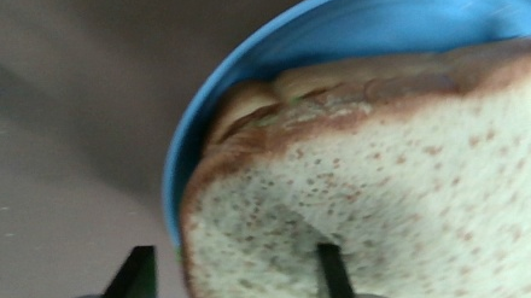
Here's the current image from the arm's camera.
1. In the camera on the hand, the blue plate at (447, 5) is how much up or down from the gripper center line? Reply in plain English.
The blue plate is 9.4 cm up.
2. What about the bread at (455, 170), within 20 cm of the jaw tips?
Yes
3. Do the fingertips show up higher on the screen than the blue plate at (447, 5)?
No.
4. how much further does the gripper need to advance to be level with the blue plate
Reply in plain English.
2.0 cm along the approach axis.
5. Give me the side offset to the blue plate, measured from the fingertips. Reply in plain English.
That's 7.9 cm right.
